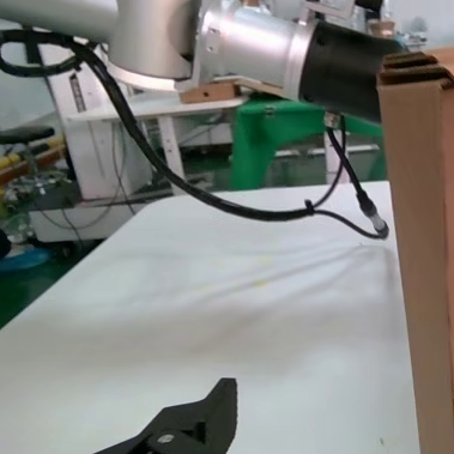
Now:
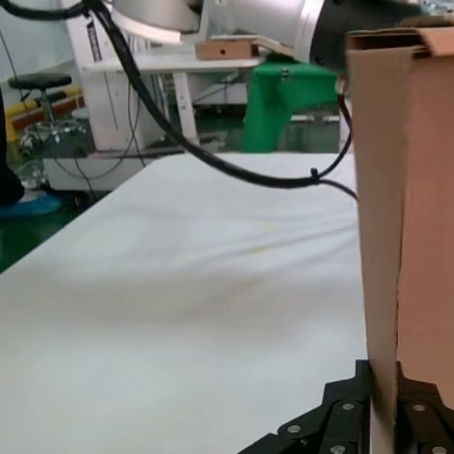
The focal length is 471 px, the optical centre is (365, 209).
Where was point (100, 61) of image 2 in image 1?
[84, 111]
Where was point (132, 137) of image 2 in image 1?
[119, 183]
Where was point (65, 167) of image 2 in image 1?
[52, 218]
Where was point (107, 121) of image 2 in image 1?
[93, 170]
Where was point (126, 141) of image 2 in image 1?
[113, 189]
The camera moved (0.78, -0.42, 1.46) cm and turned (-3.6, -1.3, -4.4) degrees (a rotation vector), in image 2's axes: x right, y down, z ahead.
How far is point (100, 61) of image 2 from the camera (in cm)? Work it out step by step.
In image 1: (84, 111)
Lens distortion: small
Corrected for the turn = (84, 111) rotated by (3.6, 1.3, 4.4) degrees = (103, 60)
Disparity in x = 103 - 100 = 3 px, too small to triangulate
Depth by eye ≈ 271.2 cm
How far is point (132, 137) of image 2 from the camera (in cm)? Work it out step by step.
In image 1: (119, 183)
Lens distortion: small
Corrected for the turn = (119, 183) rotated by (3.6, 1.3, 4.4) degrees = (135, 135)
Disparity in x = 135 - 132 = 3 px, too small to triangulate
Depth by eye ≈ 286.5 cm
